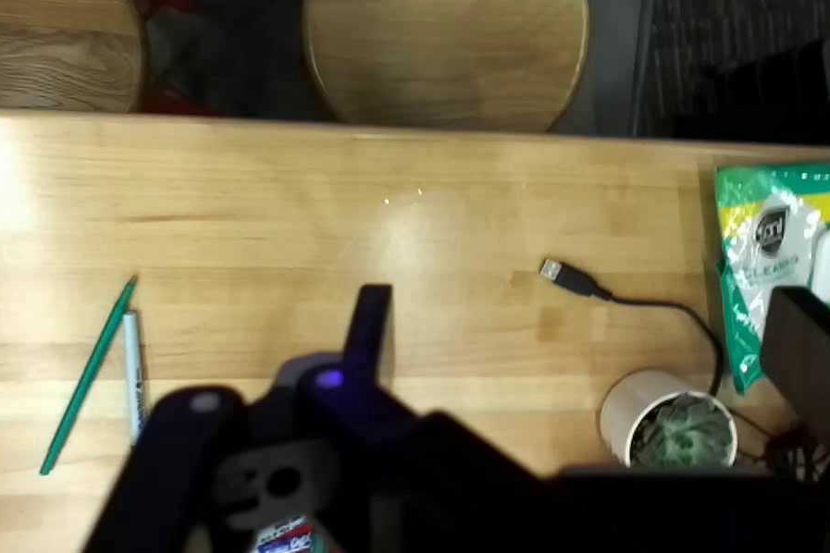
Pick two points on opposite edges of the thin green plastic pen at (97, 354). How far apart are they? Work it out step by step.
Physical size ≈ 14.7 cm
Opposite edges: (42, 474), (133, 277)
Size in pixels = √((133 − 42)² + (474 − 277)²) = 217 px
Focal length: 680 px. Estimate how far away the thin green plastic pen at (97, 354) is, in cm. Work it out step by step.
Distance from the camera = focal length × physical size / size in pixels = 680 × 14.7 / 217 = 46.1 cm
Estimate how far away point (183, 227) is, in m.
0.453
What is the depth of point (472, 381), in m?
0.496
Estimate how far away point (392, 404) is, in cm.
10.7
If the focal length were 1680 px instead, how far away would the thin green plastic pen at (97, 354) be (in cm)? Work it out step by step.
Distance from the camera = focal length × physical size / size in pixels = 1680 × 14.7 / 217 = 113.8 cm
